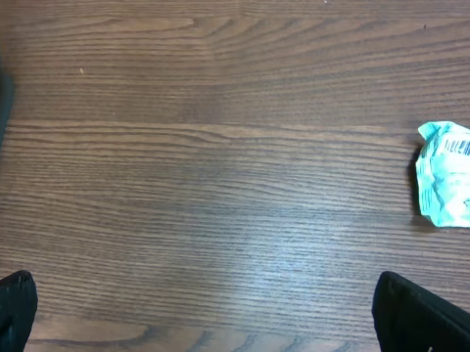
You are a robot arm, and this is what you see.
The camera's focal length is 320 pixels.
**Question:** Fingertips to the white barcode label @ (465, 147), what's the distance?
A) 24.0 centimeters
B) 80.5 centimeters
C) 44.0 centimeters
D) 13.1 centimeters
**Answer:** A

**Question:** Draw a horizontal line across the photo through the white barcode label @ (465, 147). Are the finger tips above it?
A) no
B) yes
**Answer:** A

